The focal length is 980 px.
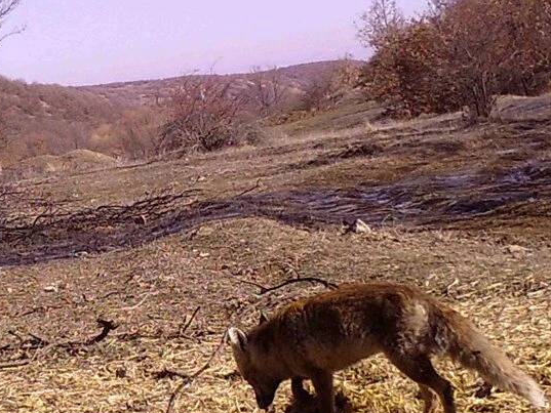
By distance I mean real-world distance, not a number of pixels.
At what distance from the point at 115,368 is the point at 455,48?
86.5ft

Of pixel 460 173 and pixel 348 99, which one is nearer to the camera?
pixel 460 173

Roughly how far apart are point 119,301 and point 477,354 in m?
4.99

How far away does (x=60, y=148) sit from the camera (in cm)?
7529

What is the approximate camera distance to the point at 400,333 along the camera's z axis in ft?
18.7

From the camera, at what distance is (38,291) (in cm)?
1099

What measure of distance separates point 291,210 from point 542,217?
4.47 metres

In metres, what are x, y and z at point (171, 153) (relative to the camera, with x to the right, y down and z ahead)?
(-3.78, -1.94, 35.69)

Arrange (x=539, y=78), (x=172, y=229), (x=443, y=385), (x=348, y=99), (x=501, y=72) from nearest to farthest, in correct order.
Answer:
(x=443, y=385) < (x=172, y=229) < (x=501, y=72) < (x=539, y=78) < (x=348, y=99)

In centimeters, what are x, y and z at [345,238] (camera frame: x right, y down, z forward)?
(85, 39, 1190)

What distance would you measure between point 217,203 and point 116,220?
193cm

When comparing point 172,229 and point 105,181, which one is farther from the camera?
point 105,181

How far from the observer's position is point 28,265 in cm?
1332

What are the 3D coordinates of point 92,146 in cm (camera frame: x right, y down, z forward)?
(-1361, -450, 7295)

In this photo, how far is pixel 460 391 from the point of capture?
622 centimetres

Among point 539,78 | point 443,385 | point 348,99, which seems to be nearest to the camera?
point 443,385

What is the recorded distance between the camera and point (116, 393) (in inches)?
274

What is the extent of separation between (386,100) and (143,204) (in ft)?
102

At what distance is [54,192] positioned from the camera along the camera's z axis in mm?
25112

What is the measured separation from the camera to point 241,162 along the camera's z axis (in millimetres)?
27154

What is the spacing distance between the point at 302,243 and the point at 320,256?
40.9 inches

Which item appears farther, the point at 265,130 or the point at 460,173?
the point at 265,130

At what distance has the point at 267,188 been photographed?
1994 cm
